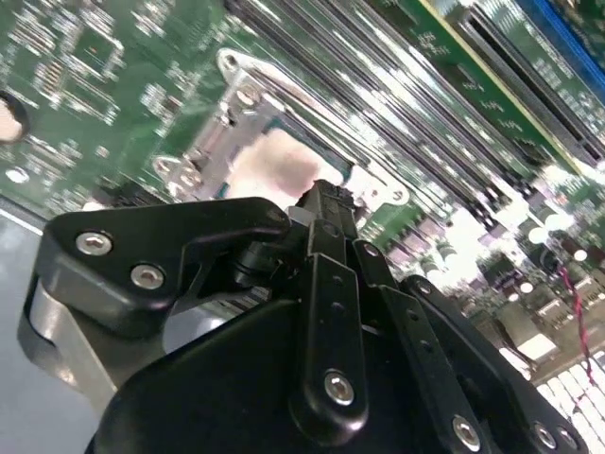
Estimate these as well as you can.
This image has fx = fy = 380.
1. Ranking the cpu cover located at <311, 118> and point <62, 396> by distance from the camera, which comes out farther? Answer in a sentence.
Point <62, 396> is the farther one.
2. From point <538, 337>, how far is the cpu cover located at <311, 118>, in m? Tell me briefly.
Just about 0.155 m.
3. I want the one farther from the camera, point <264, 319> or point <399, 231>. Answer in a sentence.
The farther one is point <399, 231>.
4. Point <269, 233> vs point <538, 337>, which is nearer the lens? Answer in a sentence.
Point <269, 233> is nearer.
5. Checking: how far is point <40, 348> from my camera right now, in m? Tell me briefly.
Approximately 0.076 m.
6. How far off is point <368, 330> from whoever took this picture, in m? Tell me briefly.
Close to 0.092 m.
